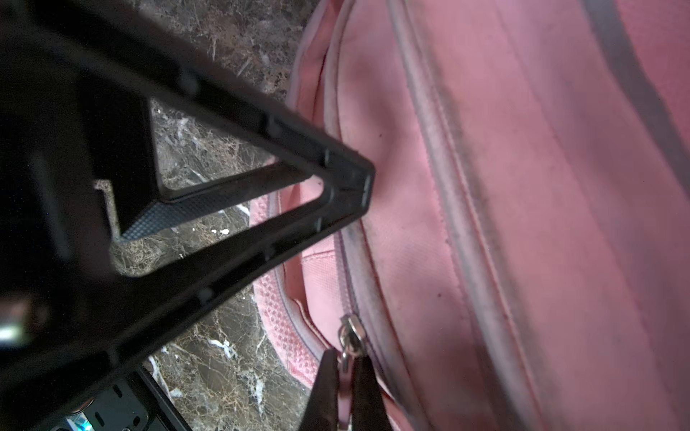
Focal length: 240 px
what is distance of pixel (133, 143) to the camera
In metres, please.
That's 0.082 m.
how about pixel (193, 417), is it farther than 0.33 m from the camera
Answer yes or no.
No.
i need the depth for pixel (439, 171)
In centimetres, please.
Around 6.5 cm.
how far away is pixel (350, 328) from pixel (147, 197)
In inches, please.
3.3 in or so.
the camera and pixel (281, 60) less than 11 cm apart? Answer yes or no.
No.
